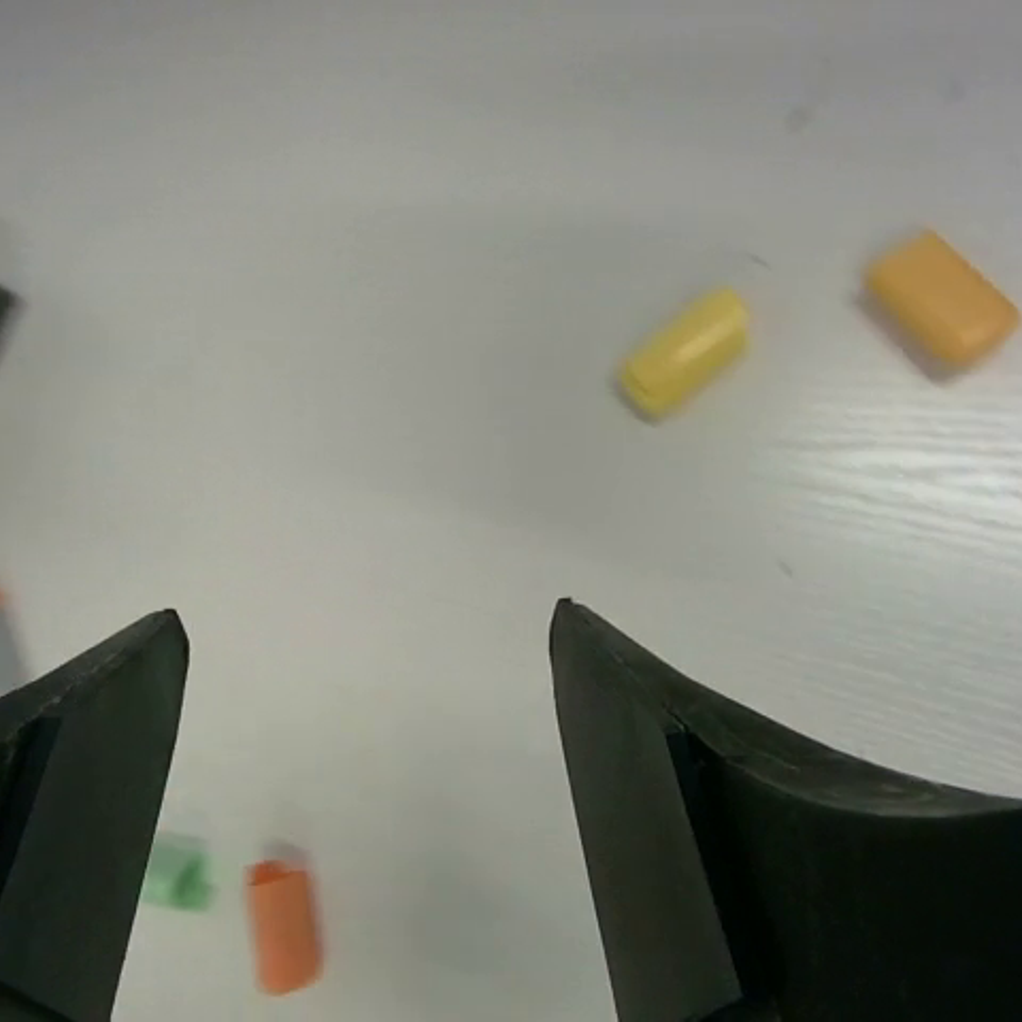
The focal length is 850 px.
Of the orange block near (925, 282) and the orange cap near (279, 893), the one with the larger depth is the orange cap.
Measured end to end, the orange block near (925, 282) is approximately 40 mm.
